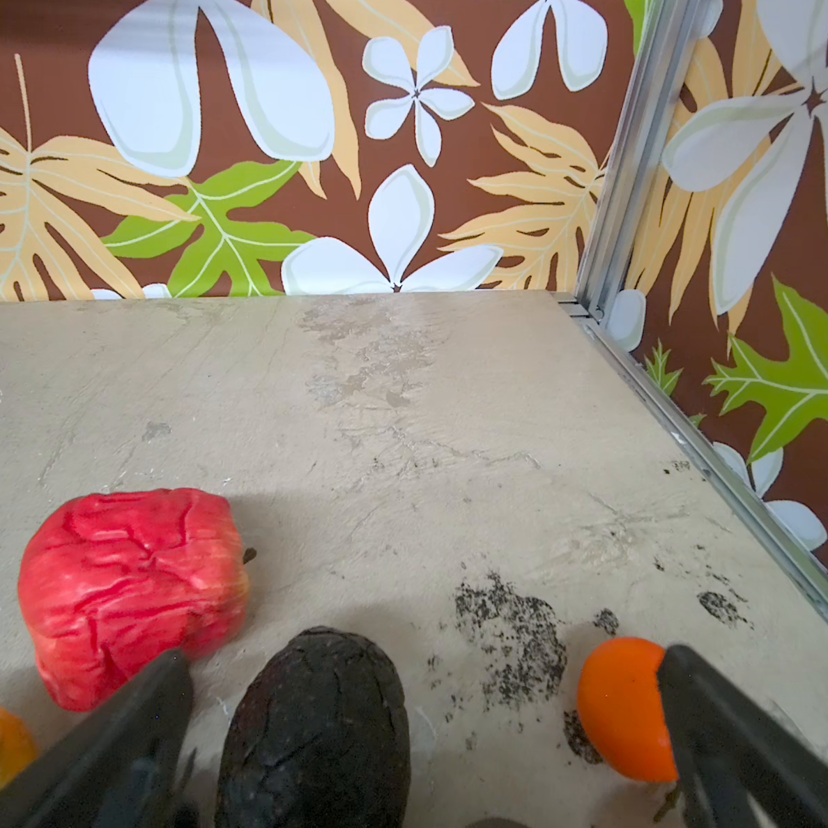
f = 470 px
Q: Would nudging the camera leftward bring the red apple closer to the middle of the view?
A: yes
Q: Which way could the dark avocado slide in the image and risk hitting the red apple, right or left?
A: left
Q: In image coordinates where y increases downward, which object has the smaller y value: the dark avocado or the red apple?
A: the red apple
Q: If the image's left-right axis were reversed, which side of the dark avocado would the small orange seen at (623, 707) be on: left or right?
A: left
